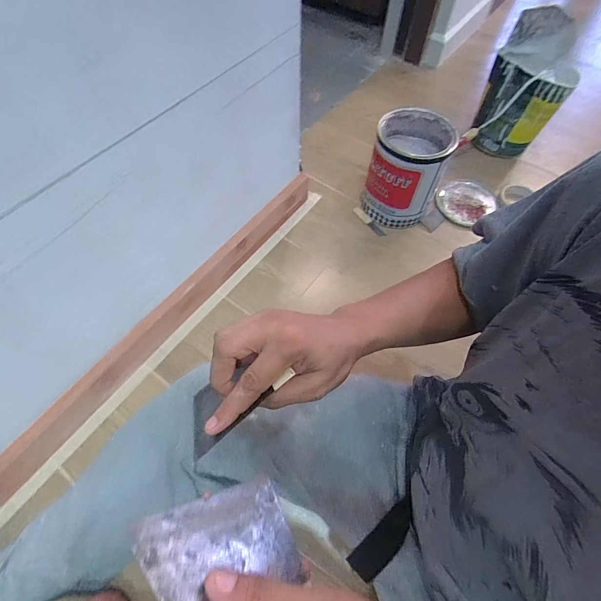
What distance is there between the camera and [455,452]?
361mm

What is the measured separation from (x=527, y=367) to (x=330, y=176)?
2.509 ft

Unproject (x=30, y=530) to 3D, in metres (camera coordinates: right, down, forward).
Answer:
(-0.370, 0.314, 0.489)

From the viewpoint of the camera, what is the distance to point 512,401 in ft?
0.99

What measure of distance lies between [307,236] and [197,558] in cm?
72.2

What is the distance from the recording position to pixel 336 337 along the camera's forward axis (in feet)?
1.06

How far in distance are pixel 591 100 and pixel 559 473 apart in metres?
1.44

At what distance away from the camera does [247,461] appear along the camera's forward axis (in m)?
0.45

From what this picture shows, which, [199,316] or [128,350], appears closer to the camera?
[128,350]

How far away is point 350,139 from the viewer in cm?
102.1

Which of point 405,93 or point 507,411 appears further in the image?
point 405,93

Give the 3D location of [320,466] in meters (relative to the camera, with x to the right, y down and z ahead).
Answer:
(0.024, 0.193, 0.416)

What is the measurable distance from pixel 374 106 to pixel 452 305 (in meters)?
0.90

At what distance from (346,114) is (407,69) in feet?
1.05

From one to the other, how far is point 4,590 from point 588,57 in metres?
2.22

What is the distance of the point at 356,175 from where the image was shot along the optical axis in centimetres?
94.7

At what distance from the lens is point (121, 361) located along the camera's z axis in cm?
63.3

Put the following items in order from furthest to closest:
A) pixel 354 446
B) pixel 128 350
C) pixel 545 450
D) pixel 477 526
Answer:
pixel 128 350 > pixel 354 446 > pixel 477 526 > pixel 545 450

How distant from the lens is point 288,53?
1.854 feet

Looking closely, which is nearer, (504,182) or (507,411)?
(507,411)

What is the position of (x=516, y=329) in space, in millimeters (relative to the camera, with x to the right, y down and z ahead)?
(184, 25, 304)

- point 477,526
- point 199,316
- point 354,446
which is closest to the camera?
point 477,526

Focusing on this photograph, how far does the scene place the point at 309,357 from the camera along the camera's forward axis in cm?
29.3
